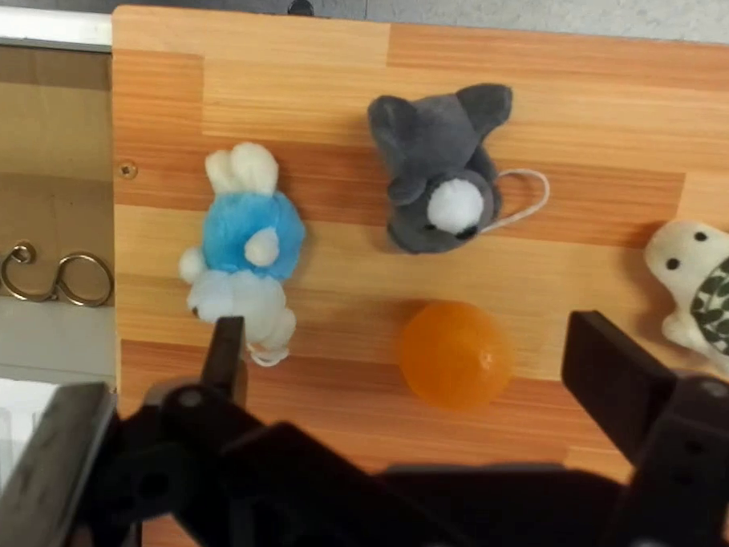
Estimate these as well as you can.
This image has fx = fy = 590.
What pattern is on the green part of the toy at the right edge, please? A pale leaf pattern
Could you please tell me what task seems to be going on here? The gripper seems to be getting ready to pick up an object from the wooden surface.
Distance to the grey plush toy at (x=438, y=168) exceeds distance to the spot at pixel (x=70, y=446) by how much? By about 0.113m.
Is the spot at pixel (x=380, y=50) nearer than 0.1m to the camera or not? no
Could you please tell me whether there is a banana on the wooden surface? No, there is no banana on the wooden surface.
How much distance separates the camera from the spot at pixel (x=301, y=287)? Approximately 0.254m.
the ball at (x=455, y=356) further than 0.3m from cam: no
